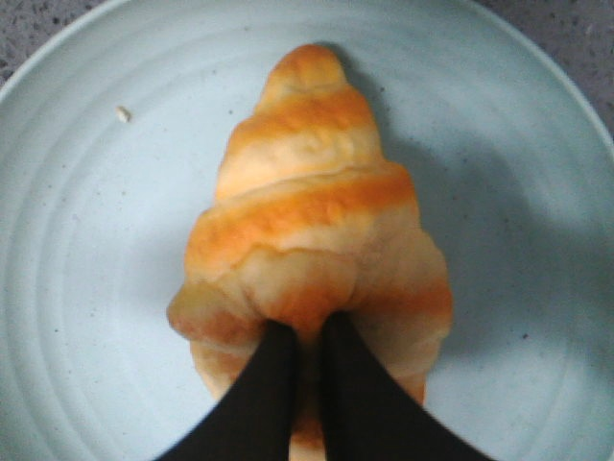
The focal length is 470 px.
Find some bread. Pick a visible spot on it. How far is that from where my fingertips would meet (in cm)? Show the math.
Where the fingertips would meet: pixel (313, 348), depth ≈ 11.7 cm
Bread: pixel (310, 232), depth ≈ 11.2 cm
Ahead = object depth - fingertip depth = 11.2 - 11.7 = -0.5 cm
Right of the fingertips ≈ -0.1 cm
Down from the fingertips ≈ -2.9 cm
Distance = √(ahead² + right² + down²) = √((-0.5)² + (-0.1)² + (-2.9)²) = 2.9 cm
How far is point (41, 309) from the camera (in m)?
0.151
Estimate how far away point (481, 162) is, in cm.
15.1
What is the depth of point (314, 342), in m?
0.106
